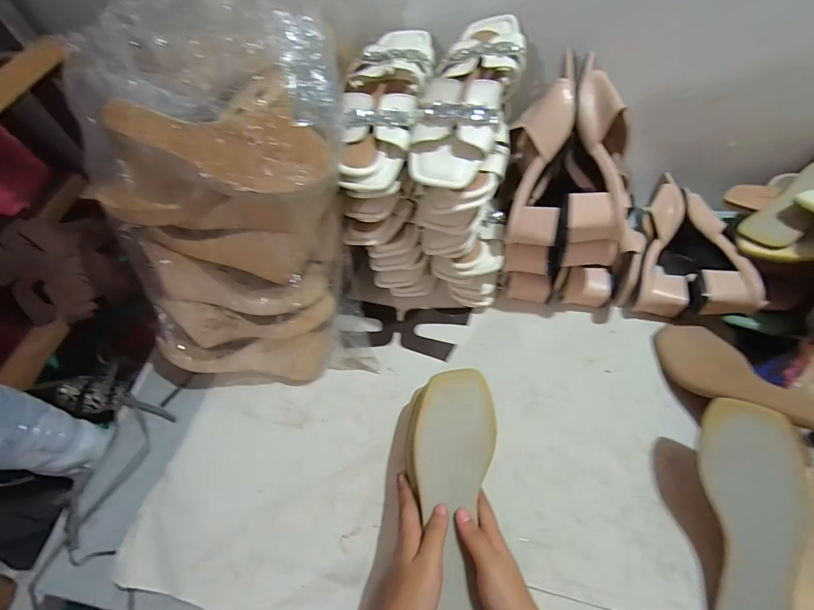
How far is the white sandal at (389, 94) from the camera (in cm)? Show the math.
Opposite edges: (403, 30), (354, 197)
Real size ≈ 20.9 cm
Size in the image = √((403 - 354)² + (197 - 30)²) = 174 px
Focal length ≈ 390 px
Depth = focal length × real size / size in the image = 390 × 20.9 / 174 = 46.8 cm
